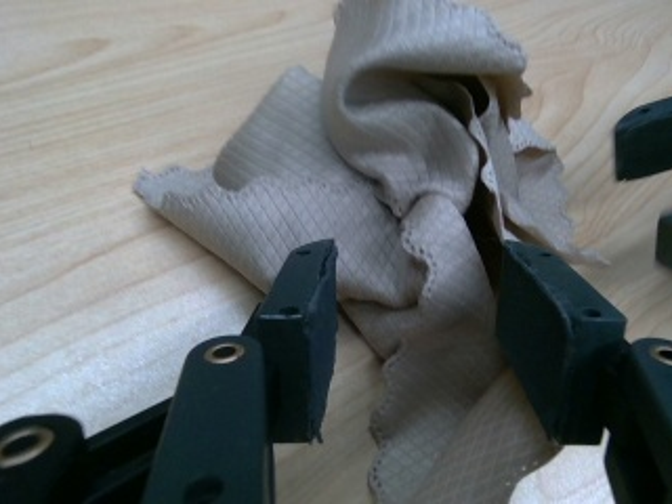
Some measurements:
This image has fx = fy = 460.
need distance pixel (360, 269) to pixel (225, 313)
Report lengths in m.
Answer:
0.046
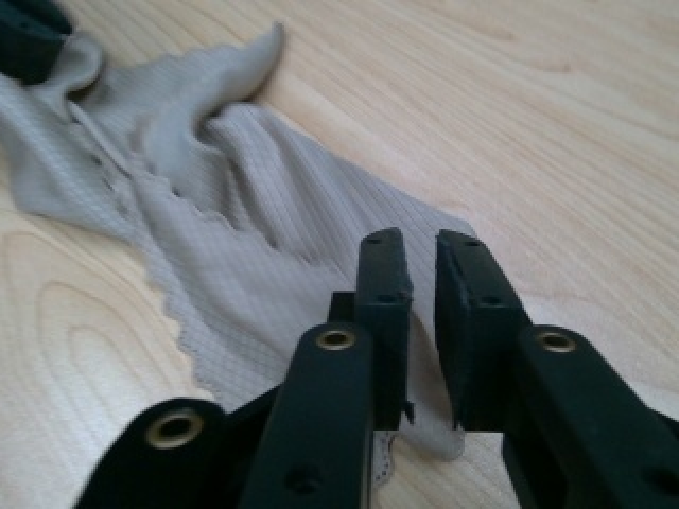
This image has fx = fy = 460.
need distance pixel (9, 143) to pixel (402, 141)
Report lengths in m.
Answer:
0.151
